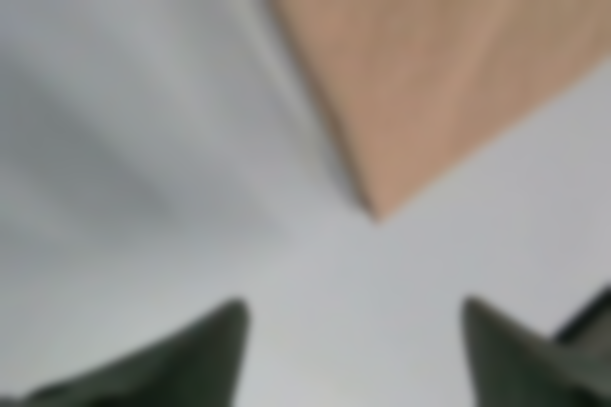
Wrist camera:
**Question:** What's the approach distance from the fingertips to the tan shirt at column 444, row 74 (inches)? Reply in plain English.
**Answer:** For the fingertips to be even with the tan shirt at column 444, row 74, the arm must advance 4.0 inches.

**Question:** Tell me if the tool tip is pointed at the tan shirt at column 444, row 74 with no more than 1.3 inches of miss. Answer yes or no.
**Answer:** no

